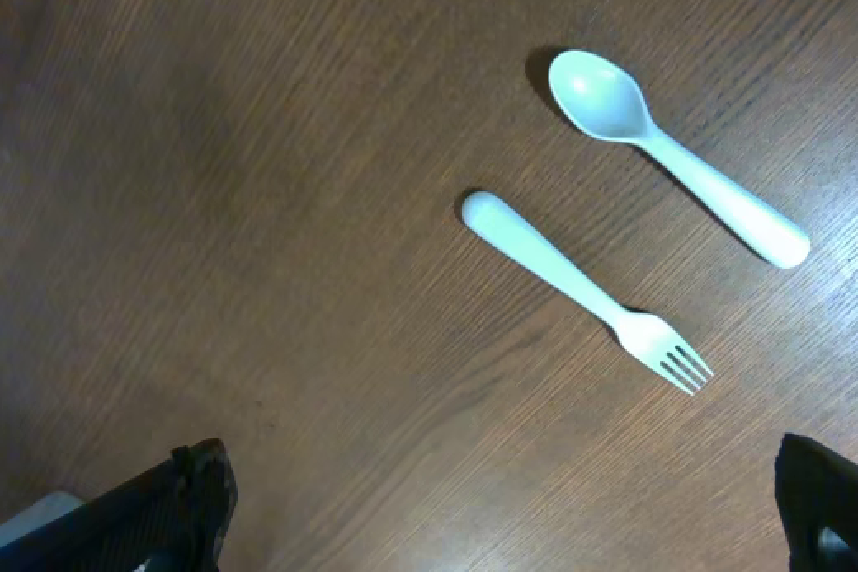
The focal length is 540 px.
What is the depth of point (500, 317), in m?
0.302
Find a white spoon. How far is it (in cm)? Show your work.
Location: (596, 88)
Edges: (553, 64), (806, 253)
Apparent span = √((806 - 553)² + (253 - 64)²) = 316 px
Actual span ≈ 15.8 cm
Distance from the camera = focal length · actual span / apparent span = 540 · 15.8 / 316 = 27.0 cm
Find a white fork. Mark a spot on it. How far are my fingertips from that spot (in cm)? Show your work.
Where the fingertips would meet: at (489, 469), depth ≈ 9.5 cm
White fork: at (647, 335), depth ≈ 29.2 cm
Forward = object depth - fingertip depth = 29.2 - 9.5 = 19.7 cm
Right of the fingertips ≈ 8.6 cm
Down from the fingertips ≈ -0.1 cm
Total distance = √(forward² + right² + down²) = √(19.7² + 8.6² + (-0.1)²) = 21.5 cm
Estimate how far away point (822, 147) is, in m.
0.262
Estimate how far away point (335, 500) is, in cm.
34.9
